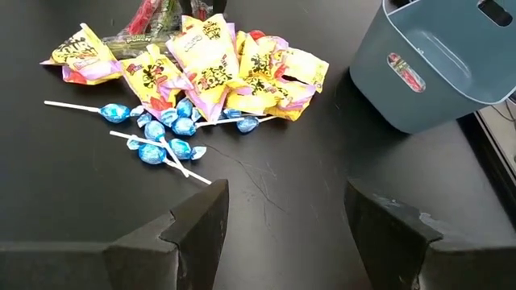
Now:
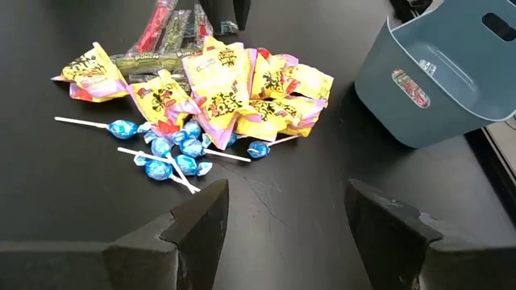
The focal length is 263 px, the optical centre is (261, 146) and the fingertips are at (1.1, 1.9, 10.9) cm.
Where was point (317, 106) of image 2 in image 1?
[309, 91]
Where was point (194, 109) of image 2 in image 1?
[187, 85]
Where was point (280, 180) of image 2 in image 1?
[275, 164]
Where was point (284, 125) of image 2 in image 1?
[273, 102]
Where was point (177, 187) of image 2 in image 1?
[171, 171]
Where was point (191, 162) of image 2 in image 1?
[185, 146]
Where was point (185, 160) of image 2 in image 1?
[178, 144]
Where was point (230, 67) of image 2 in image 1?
[218, 39]
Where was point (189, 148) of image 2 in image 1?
[182, 130]
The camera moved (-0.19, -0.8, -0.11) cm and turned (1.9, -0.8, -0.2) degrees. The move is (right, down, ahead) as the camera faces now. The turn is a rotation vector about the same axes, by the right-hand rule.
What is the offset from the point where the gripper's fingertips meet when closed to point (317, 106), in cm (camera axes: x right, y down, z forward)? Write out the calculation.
In image 1: (309, 91)
Lens distortion: small
Corrected for the turn = (309, 91) rotated by (-1.9, 0.8, 0.2) degrees = (313, 100)
Disparity in y = 100 - 106 = -6 px, too small to triangulate
Estimated depth ~ 34.0 cm
Right of the camera = (x - centre x) * depth / focal length = (317 - 261) * 34.0 / 263 = 7.2 cm
Down from the camera = (y - centre y) * depth / focal length = (106 - 146) * 34.0 / 263 = -5.2 cm
Offset = (right, down, depth) - fingertips = (7.2, -5.2, 34.0) - (1.1, 1.9, 10.9) = (6.1, -7.1, 23.1) cm
Between the fingers? no
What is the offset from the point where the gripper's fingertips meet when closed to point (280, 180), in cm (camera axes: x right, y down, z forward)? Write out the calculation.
In image 1: (275, 164)
Lens distortion: small
Corrected for the turn = (275, 164) rotated by (-1.9, 0.8, 0.2) degrees = (279, 173)
Disparity in y = 173 - 180 = -7 px, too small to triangulate
Estimated depth ~ 31.1 cm
Right of the camera = (x - centre x) * depth / focal length = (280 - 261) * 31.1 / 263 = 2.2 cm
Down from the camera = (y - centre y) * depth / focal length = (180 - 146) * 31.1 / 263 = 4.0 cm
Offset = (right, down, depth) - fingertips = (2.2, 4.0, 31.1) - (1.1, 1.9, 10.9) = (1.1, 2.1, 20.2) cm
Between the fingers? no
